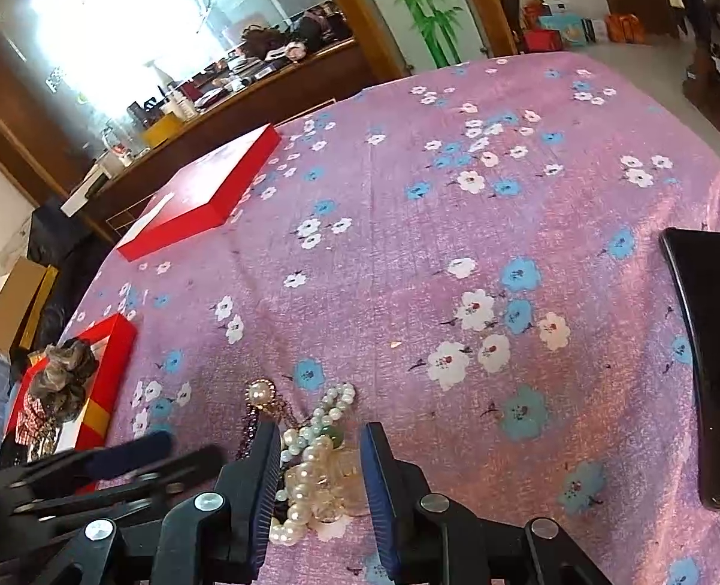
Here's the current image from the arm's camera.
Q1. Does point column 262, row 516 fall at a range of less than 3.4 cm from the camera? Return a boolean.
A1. false

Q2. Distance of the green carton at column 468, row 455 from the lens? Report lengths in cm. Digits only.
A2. can't see any green carton

